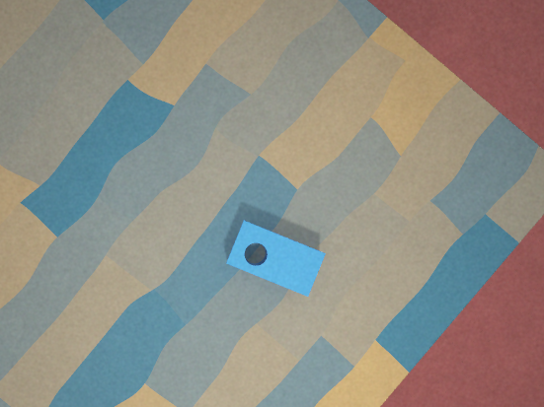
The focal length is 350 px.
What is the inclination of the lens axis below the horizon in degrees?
83
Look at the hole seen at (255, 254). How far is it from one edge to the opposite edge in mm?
23
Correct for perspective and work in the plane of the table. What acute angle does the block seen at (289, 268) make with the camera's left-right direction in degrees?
22
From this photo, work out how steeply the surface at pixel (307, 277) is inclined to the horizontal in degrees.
0
